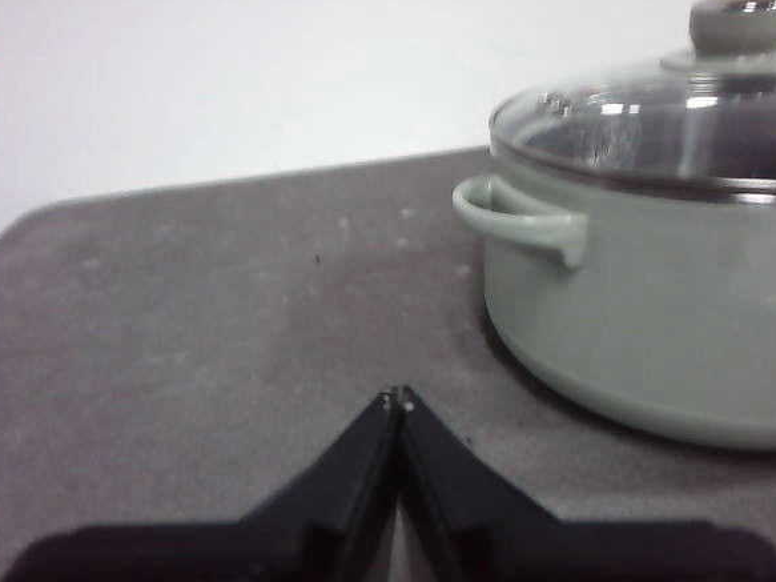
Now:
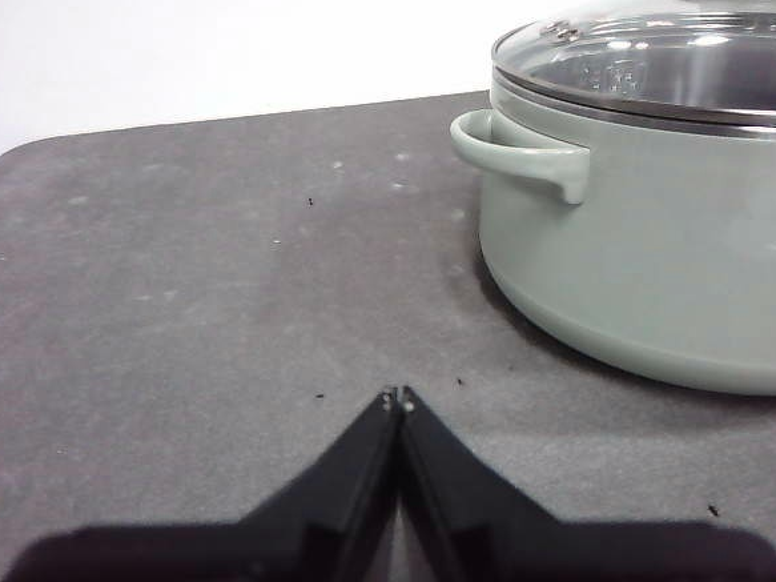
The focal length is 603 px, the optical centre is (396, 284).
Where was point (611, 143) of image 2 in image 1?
[608, 208]
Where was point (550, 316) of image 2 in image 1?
[556, 374]
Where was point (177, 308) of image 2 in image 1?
[188, 370]
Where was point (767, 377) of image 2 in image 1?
[774, 434]
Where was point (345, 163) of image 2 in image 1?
[352, 220]
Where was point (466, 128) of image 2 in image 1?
[467, 195]
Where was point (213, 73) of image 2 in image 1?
[223, 137]
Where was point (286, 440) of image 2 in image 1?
hidden
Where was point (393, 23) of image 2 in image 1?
[395, 86]
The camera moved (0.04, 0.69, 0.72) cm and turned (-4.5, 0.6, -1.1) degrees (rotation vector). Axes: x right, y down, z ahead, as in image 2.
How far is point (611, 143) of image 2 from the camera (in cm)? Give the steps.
Match in image 1: (608, 208)
Lens distortion: small
With the camera's turn undone = (608, 208) rotated by (4.5, -0.6, 1.1) degrees = (605, 164)
Disparity in y = 164 - 143 = 21 px
Pixels from centre = 164 - 284 = -120 px
Depth = (focal length · move down - pixels from centre · move ahead) / disparity = (603 · 0.69 - (-120) · 0.72) / 21 = (416.07 - (-86.4)) / 21 = 502.47 / 21 = 23.9 cm
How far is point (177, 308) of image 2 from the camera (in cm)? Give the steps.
Match in image 1: (188, 370)
Lens distortion: small
With the camera's turn undone = (188, 370) rotated by (4.5, -0.6, 1.1) degrees = (181, 318)
Disparity in y = 318 - 308 = 10 px
Pixels from centre = 318 - 284 = 34 px
Depth = (focal length · move down - pixels from centre · move ahead) / disparity = (603 · 0.69 - 34 · 0.72) / 10 = (416.07 - 24.48) / 10 = 391.59 / 10 = 39.2 cm
